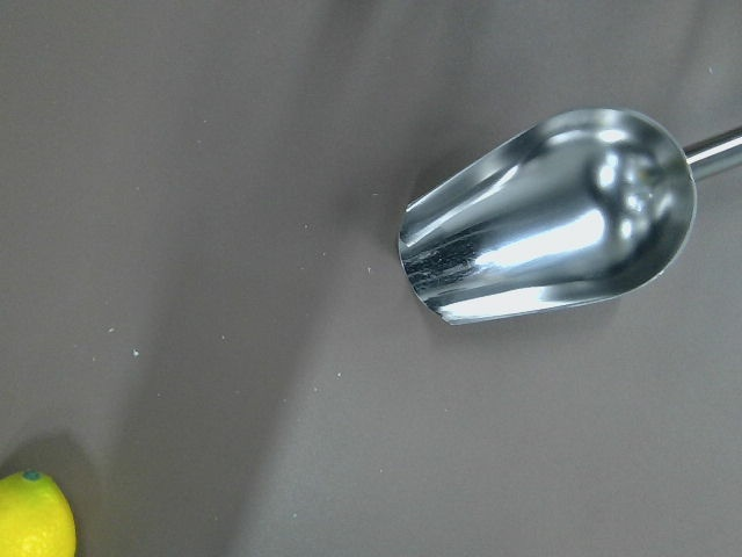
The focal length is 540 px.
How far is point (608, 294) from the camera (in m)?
0.284
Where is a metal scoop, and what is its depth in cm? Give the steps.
Pixel: (570, 215)
Endpoints: (399, 245), (694, 183)
Apparent size = √((694 - 399)² + (245 - 183)²) = 301 px
True size ≈ 15.1 cm
Distance from the camera = focal length · true size / apparent size = 540 · 15.1 / 301 = 27.1 cm
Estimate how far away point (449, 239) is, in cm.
29.1
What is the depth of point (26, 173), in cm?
30.3
